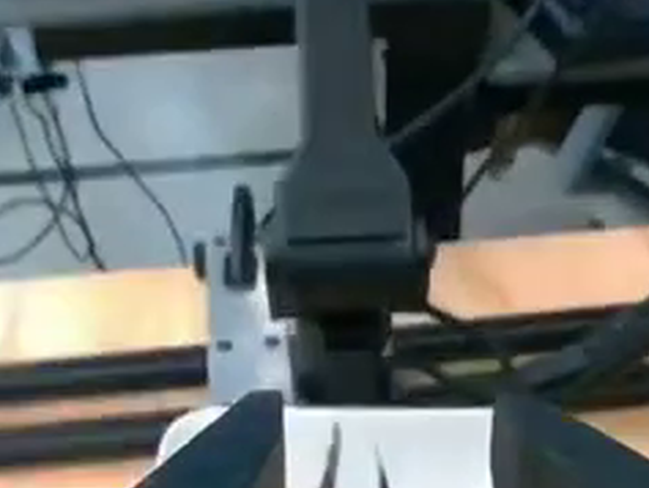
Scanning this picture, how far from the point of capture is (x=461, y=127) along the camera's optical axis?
76.4cm

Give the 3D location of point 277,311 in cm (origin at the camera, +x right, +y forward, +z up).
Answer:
(-2.4, 44.9, -3.4)

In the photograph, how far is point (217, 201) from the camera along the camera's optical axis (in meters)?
2.157

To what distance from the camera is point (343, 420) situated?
445mm

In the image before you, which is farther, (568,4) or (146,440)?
(568,4)

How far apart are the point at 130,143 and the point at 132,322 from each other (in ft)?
5.995

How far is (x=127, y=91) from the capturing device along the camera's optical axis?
8.519 feet

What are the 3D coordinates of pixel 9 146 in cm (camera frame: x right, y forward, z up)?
(-86.5, 242.8, 26.5)

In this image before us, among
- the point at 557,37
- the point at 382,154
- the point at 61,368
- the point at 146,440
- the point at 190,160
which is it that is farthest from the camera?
the point at 190,160

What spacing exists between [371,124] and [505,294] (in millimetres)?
220

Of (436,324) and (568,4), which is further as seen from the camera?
(568,4)

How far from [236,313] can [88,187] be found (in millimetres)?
1740

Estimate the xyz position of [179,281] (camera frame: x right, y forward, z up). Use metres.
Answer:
(-0.106, 0.647, -0.027)

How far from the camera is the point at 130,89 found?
8.571 ft

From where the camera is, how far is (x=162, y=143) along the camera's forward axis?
2363mm

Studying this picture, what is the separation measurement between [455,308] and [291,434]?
8.08 inches

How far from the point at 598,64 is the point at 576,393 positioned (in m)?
0.351

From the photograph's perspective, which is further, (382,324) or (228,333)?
(228,333)

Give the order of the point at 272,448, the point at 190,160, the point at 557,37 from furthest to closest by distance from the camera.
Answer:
the point at 190,160, the point at 557,37, the point at 272,448

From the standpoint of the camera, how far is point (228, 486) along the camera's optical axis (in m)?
0.077

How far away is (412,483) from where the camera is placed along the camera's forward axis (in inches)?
18.46

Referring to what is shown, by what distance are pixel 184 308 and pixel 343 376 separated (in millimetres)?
175

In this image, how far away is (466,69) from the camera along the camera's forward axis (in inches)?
30.85
